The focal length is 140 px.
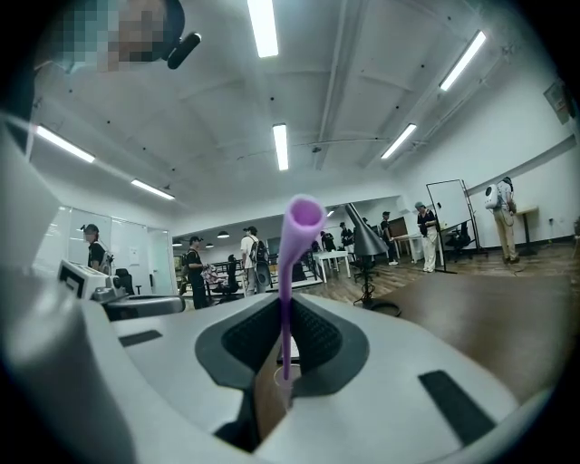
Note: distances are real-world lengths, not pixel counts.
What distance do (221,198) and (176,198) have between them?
6.006 ft

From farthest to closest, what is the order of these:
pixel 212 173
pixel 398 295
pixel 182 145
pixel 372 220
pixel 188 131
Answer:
1. pixel 372 220
2. pixel 212 173
3. pixel 182 145
4. pixel 188 131
5. pixel 398 295

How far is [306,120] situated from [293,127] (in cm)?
33.8

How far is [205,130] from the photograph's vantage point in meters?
2.243

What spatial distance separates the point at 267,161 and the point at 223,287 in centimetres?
346.2

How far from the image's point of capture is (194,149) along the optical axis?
8.641ft

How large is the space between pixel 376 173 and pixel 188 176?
236.21 inches

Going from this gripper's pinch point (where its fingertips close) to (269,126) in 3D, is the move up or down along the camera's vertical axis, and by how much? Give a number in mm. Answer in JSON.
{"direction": "up", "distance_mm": 2248}

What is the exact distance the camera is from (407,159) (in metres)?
3.115

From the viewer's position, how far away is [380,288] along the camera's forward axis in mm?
2182

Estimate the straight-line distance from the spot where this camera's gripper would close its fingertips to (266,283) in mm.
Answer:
2386

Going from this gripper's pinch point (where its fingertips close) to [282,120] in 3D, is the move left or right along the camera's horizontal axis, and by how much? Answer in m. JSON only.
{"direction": "left", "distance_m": 0.149}

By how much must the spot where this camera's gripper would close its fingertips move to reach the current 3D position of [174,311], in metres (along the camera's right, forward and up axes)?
(-0.138, 0.020, -0.051)

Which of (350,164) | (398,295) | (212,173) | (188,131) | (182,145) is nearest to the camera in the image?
(398,295)

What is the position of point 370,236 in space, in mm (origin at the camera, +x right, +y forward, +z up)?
(335, 522, -33)

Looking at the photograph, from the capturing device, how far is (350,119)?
2.321 meters

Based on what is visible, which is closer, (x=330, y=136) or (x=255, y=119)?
(x=255, y=119)

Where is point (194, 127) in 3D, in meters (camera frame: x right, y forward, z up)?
(-1.966, 2.088, 2.099)

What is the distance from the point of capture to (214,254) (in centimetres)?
482.8

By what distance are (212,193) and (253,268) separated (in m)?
3.252

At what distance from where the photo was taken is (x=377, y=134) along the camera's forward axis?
272.2 cm

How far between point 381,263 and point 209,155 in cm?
595.8

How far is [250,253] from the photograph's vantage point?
7.859 ft

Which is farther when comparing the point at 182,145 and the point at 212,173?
the point at 212,173

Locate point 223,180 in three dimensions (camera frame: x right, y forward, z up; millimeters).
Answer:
(-2152, 4050, 1566)

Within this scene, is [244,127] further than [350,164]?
No

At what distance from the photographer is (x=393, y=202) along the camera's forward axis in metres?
4.305
